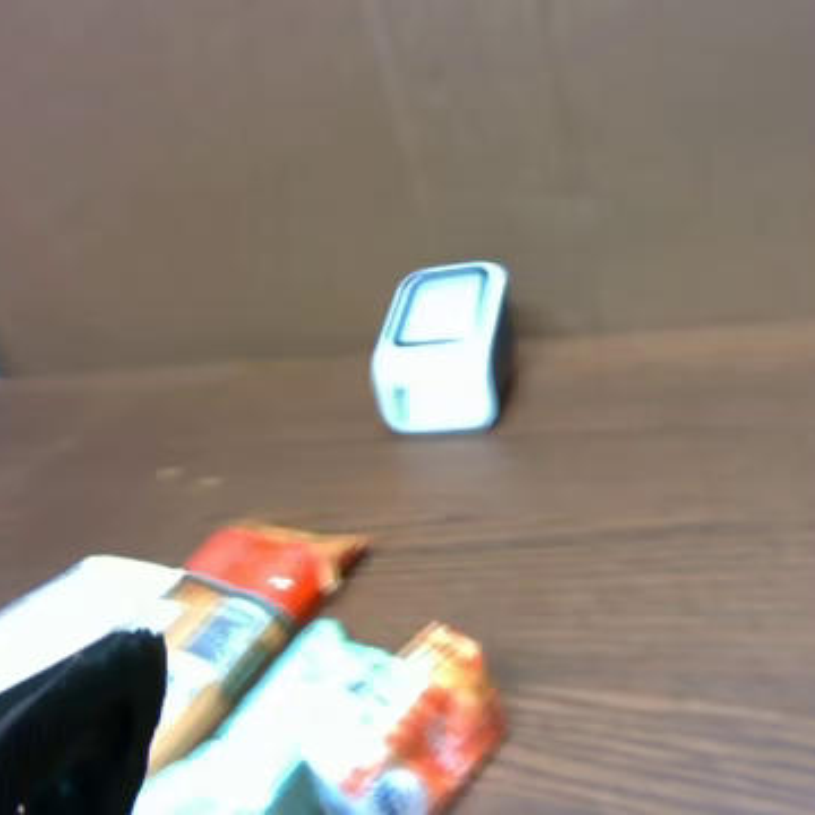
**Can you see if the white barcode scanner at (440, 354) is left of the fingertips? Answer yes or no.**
yes

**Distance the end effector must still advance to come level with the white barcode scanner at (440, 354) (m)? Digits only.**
0.427

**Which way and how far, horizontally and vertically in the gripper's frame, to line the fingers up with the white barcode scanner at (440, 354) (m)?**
left: 0.055 and down: 0.116

